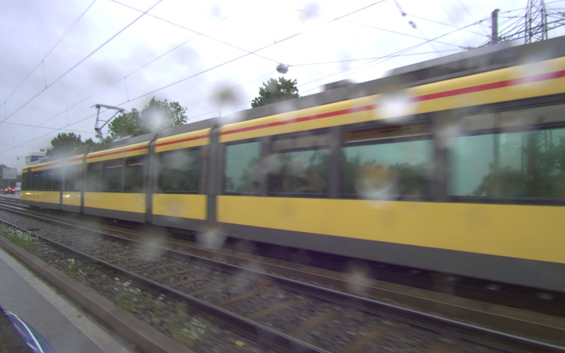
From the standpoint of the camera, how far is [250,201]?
7.16m

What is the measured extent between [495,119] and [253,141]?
483 cm

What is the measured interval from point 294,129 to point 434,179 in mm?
2832

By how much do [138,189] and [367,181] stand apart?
8202 millimetres

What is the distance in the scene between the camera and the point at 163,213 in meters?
9.62

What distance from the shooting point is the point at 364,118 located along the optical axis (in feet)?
17.4

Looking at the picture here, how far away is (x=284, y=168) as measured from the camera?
6422 millimetres

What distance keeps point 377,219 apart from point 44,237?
11.5 metres

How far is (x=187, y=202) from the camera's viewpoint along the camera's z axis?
8.77 metres

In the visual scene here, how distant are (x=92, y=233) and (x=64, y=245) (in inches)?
59.1

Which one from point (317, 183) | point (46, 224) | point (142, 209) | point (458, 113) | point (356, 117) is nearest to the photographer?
point (458, 113)

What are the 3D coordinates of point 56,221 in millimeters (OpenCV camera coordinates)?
(-11024, 2155, 15656)

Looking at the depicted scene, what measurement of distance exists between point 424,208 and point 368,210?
0.87 metres

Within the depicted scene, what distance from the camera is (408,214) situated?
472 centimetres

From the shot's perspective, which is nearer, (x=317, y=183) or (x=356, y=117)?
(x=356, y=117)

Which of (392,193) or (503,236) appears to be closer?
(503,236)

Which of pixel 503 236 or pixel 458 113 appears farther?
pixel 458 113

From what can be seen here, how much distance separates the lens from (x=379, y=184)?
16.5 ft

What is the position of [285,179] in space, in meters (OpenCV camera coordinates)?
(0.05, 0.05, 6.41)

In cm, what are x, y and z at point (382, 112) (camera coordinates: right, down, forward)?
(162, -101, 516)

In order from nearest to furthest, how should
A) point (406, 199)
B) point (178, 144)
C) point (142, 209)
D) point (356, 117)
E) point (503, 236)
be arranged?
point (503, 236)
point (406, 199)
point (356, 117)
point (178, 144)
point (142, 209)

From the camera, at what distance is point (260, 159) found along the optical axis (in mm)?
7130

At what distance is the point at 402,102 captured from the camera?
16.2ft
